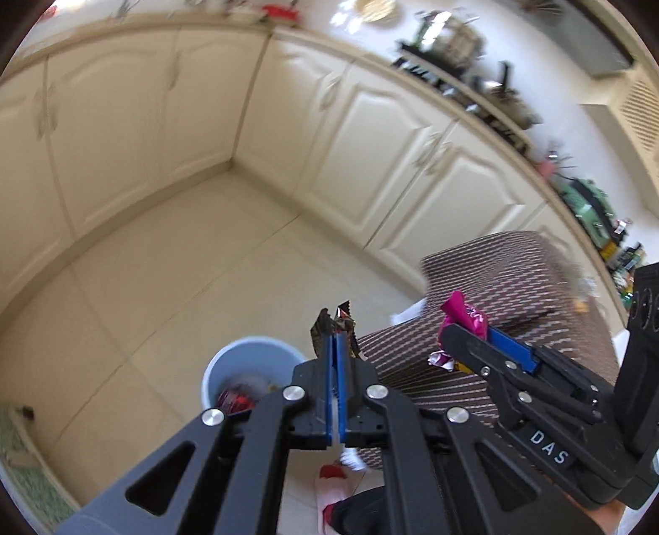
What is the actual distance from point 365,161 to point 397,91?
0.288 meters

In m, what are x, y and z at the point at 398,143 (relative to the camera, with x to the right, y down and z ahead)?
(0.232, -0.418, 0.779)

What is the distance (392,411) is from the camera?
6.8 cm

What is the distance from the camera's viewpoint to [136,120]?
54.5 centimetres

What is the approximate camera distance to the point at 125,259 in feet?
2.341

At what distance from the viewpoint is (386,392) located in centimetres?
7.8

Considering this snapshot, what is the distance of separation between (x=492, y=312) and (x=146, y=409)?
80.3cm

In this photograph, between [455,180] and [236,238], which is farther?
[236,238]

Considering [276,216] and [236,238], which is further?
[276,216]

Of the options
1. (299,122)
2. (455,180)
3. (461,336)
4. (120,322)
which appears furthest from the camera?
(299,122)

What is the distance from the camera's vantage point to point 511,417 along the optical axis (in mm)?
75

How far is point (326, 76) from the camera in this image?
0.737 metres

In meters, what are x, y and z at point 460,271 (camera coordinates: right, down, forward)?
(0.264, 0.006, 0.474)

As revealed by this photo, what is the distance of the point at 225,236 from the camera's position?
958 mm

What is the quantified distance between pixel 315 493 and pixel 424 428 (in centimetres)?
74.9

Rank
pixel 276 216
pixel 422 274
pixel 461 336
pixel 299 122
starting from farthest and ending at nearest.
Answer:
pixel 276 216
pixel 422 274
pixel 299 122
pixel 461 336

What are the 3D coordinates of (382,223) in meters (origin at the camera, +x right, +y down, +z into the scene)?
(0.207, -0.173, 0.987)

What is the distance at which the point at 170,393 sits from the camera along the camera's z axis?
21.71 inches

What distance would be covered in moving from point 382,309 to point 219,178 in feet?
3.250

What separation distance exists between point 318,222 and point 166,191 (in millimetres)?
701

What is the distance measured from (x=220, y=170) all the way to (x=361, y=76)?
0.823 meters

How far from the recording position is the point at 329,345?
110 mm
